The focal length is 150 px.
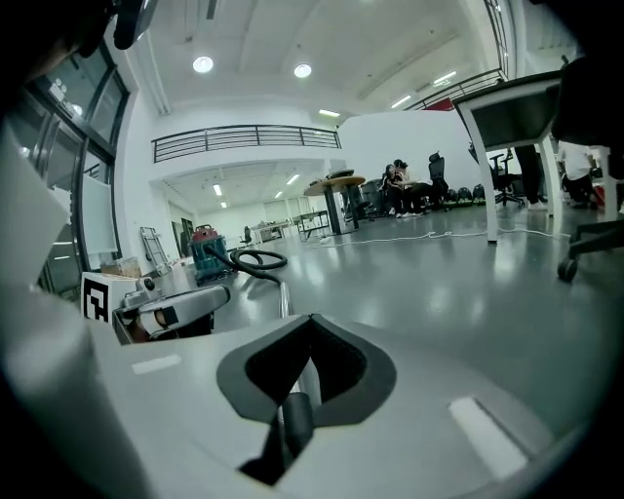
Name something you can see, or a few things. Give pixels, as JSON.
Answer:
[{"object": "wand", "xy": [285, 292]}, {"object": "hose", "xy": [256, 260]}, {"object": "dark nozzle tube", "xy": [295, 421]}]

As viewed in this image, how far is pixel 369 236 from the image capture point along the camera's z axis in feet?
4.757

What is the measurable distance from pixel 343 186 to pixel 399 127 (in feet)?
9.674

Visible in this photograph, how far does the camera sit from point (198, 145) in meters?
3.031

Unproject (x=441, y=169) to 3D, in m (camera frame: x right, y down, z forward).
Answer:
(2.406, -1.373, 2.062)

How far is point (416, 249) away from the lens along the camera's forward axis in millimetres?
719

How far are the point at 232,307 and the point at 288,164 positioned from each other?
4.905m

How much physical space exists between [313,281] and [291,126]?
18.059ft

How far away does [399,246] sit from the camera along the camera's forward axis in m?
0.869

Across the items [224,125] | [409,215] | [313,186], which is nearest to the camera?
[313,186]

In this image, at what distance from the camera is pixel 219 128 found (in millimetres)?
3202

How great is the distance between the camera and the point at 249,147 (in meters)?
3.561

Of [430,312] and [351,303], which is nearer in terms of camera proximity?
[430,312]

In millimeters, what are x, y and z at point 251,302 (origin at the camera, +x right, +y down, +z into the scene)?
(-269, 263, 583)

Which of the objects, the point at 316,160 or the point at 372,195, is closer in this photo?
the point at 372,195

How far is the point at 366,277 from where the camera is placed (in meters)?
0.583

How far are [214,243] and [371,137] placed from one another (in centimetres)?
490.4

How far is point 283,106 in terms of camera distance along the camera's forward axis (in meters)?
4.210
